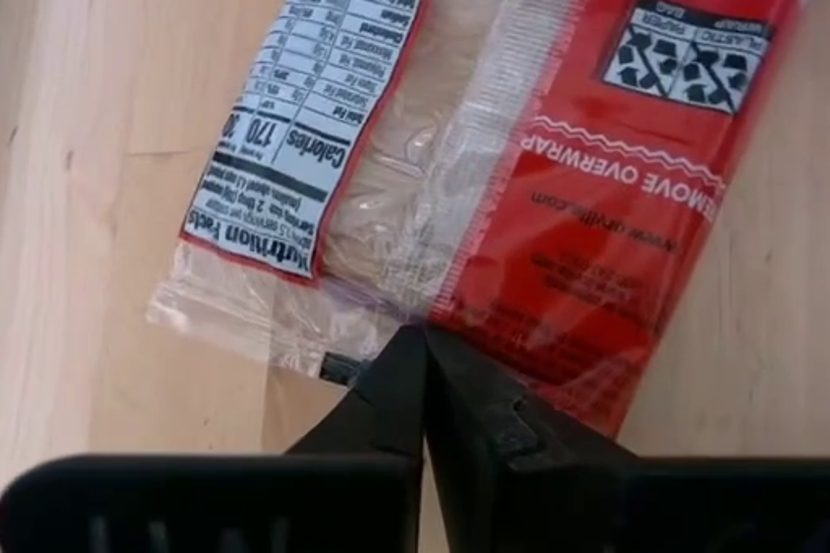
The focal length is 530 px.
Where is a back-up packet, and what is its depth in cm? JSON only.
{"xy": [472, 164], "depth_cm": 9.7}
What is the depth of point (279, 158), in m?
0.10
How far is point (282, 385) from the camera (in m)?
0.10
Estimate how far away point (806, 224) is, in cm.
8.5
